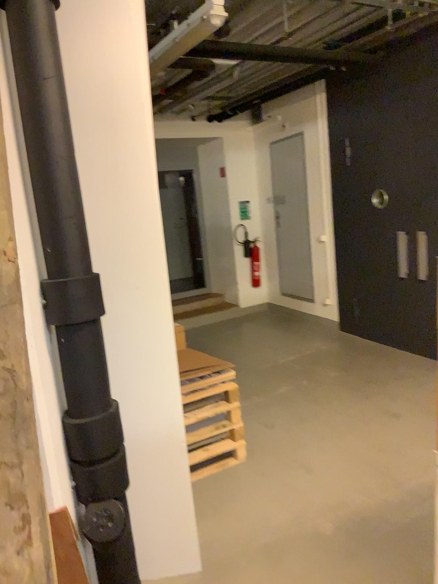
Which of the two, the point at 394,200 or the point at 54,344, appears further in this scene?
the point at 394,200

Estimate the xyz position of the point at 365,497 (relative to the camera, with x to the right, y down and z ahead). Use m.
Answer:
(0.78, 1.13, 2.58)

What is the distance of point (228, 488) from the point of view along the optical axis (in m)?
2.79

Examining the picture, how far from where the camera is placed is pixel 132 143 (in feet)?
6.01

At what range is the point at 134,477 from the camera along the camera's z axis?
6.84 ft

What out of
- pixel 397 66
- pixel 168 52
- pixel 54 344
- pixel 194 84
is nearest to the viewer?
pixel 54 344

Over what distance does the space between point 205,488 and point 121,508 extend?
3.89 feet

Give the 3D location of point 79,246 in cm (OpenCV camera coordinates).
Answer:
(-46, -13, 161)

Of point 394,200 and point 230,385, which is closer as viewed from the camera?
point 230,385

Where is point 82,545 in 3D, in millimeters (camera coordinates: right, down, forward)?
(-496, 949, 1770)

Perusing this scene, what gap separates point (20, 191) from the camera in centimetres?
141

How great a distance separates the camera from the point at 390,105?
4566 millimetres

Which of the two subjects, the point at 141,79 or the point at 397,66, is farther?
the point at 397,66

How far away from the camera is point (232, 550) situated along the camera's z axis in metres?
2.29

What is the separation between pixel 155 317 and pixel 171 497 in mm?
832

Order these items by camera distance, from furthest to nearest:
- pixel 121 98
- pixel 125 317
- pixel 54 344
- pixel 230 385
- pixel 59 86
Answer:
1. pixel 230 385
2. pixel 125 317
3. pixel 121 98
4. pixel 54 344
5. pixel 59 86

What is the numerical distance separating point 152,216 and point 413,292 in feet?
11.3

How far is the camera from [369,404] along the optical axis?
12.2 feet

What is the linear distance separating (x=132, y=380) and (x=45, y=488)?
607mm

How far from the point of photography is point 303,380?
4.32m

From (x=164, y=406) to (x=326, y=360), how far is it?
10.0ft

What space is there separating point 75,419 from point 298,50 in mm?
3529

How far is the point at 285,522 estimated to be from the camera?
245 cm
